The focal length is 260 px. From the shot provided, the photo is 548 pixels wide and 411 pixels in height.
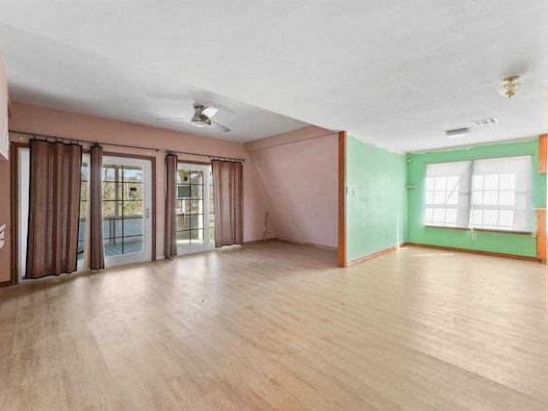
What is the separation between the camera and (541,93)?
2653 millimetres

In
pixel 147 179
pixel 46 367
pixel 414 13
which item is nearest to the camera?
pixel 414 13

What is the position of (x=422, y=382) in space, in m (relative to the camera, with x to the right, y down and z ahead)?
(0.99, 1.18, 1.68)

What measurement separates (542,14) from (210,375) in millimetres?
3174

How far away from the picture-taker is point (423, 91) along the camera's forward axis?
2695 millimetres

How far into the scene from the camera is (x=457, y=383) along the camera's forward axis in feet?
5.41

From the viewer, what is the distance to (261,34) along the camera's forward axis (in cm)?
179

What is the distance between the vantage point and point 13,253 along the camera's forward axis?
3.89 m

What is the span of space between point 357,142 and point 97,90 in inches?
158

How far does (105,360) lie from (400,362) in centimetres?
224

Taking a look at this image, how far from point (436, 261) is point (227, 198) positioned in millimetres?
4584

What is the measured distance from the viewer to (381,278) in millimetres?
3846

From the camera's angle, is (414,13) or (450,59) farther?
(450,59)

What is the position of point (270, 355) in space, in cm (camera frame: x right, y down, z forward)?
(-2, 118, 204)

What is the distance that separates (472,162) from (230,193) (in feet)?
17.6

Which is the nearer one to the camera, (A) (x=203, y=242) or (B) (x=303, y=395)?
(B) (x=303, y=395)

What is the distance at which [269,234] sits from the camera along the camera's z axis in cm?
733

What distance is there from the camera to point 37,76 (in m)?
3.11

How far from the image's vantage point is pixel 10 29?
7.27 ft

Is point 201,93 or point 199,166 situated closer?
point 201,93

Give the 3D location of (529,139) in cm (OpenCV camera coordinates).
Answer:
(482, -126, 463)

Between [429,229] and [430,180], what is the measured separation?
117 cm

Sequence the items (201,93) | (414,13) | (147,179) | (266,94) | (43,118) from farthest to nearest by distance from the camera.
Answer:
(147,179) → (43,118) → (201,93) → (266,94) → (414,13)
